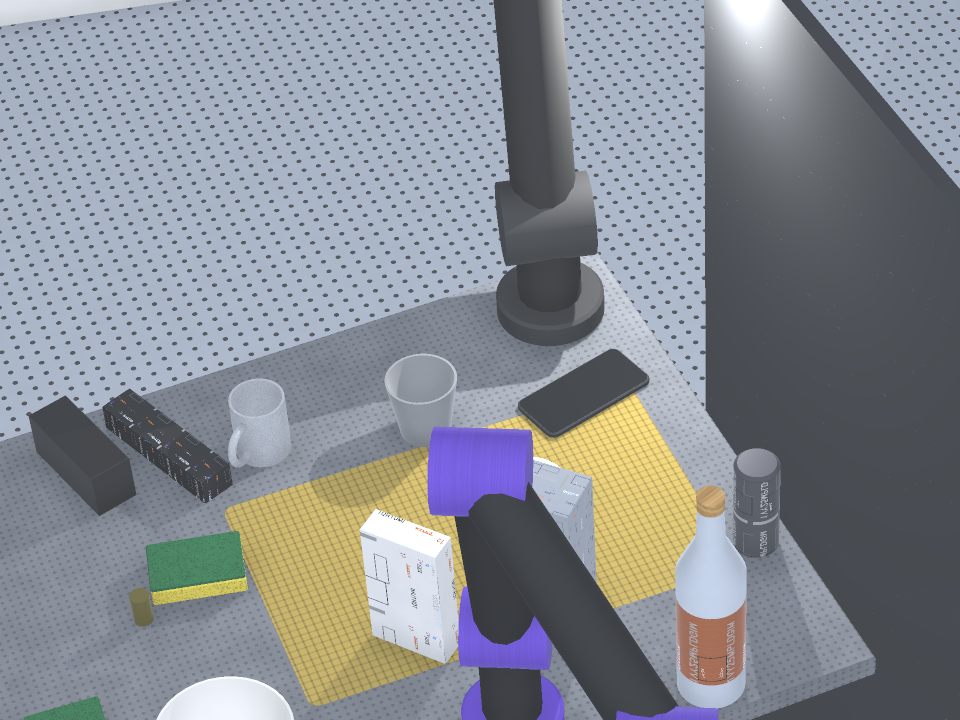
Question: Which has more distance from the camera: the box at pixel (x=410, y=585) or the spot at pixel (x=360, y=57)?
Answer: spot at pixel (x=360, y=57)

Question: How far away from the viewer does the phone at pixel (x=583, y=393) sit? Use meters. Just the number.
Answer: 3.63

Question: So how far away from us is the can at pixel (x=756, y=502) in this picture? Use meters. Just the number.
Answer: 3.36

Question: Which is the closer of the two, the bottle at pixel (x=710, y=610) or the spot at pixel (x=657, y=270)?
Answer: bottle at pixel (x=710, y=610)

